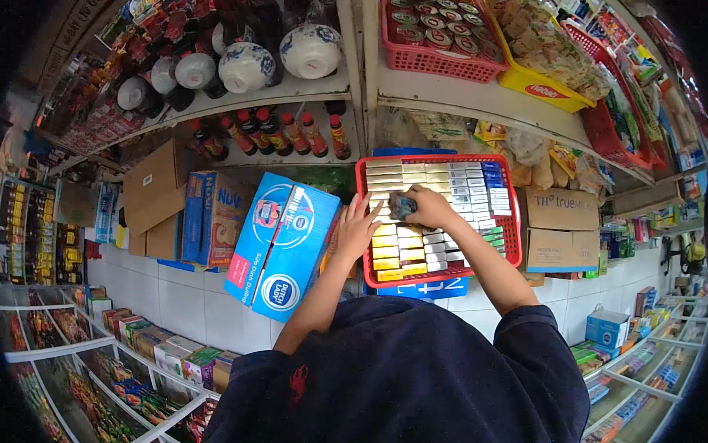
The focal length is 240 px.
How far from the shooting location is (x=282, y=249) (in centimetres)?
67.5

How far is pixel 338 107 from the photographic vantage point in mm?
790

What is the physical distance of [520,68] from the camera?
1.023 feet

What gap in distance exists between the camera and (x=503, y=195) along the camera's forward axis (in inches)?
20.19

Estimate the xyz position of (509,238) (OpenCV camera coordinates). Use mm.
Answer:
(408, 43, 538)

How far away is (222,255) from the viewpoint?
2.203ft

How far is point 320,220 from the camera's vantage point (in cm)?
69.6

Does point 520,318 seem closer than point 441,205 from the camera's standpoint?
Yes

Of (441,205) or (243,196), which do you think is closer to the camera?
(441,205)

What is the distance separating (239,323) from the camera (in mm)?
1241

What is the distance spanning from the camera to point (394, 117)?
716 mm

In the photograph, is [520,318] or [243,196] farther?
[243,196]

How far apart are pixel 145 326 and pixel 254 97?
1.836 meters

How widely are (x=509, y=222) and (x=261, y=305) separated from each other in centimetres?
73.7

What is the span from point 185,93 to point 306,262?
0.578m

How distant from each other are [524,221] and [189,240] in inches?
44.86

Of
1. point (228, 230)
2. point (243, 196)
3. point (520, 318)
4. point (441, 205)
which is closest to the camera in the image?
point (520, 318)

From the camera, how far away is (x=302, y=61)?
0.319 m

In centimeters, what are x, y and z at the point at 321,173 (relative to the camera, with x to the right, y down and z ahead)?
(-11.4, -17.2, 85.0)

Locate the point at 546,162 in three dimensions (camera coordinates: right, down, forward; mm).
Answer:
(730, -228, 684)

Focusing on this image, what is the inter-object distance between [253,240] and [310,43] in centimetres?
56.8

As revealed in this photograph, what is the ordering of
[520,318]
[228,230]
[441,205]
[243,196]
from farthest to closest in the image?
1. [243,196]
2. [228,230]
3. [441,205]
4. [520,318]

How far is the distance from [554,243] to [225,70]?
111.1cm
